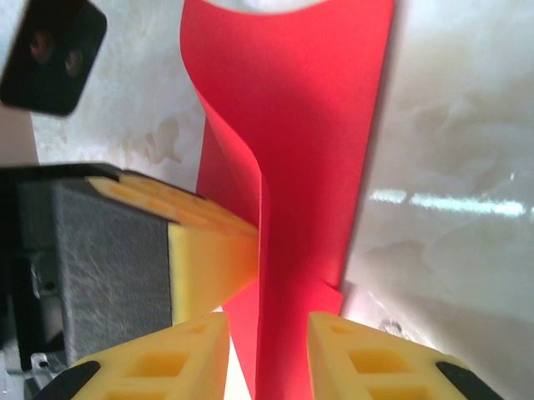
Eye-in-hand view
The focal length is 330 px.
If the jaws kept going straight ahead, would they pass within 34 mm of the red paper at [286, 82]? Return a boolean.
Answer: false
Tell me how much farther the gripper must advance to line up with the red paper at [286, 82].
Answer: 69 mm
